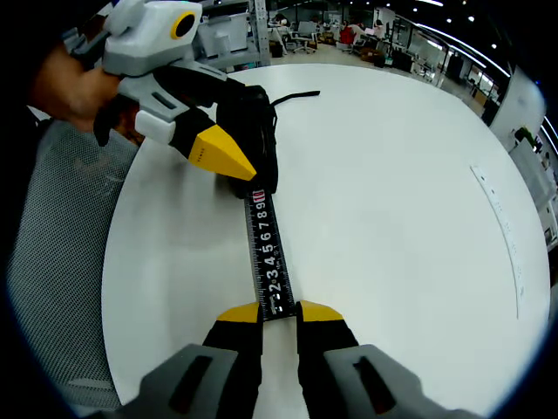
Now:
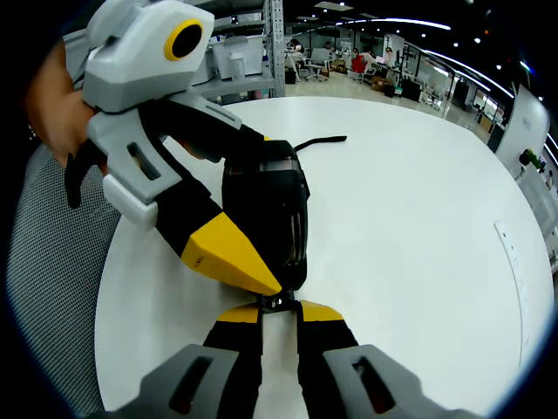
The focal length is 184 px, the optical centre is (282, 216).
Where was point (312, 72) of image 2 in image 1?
[299, 45]
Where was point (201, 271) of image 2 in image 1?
[202, 166]
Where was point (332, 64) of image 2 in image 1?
[320, 36]
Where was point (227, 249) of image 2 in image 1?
[222, 145]
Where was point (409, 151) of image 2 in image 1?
[382, 105]
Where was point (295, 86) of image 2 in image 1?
[282, 59]
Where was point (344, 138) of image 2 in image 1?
[320, 94]
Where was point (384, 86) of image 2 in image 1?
[374, 57]
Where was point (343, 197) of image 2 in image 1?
[317, 136]
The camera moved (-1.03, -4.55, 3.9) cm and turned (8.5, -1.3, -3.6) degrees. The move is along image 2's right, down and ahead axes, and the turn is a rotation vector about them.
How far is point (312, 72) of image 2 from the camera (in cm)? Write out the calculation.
In image 1: (299, 45)
Lens distortion: too large to triangulate
Depth ≈ 321.2 cm
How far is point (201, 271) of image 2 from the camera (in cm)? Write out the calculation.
In image 1: (202, 166)
Lens distortion: too large to triangulate
Depth ≈ 7.9 cm
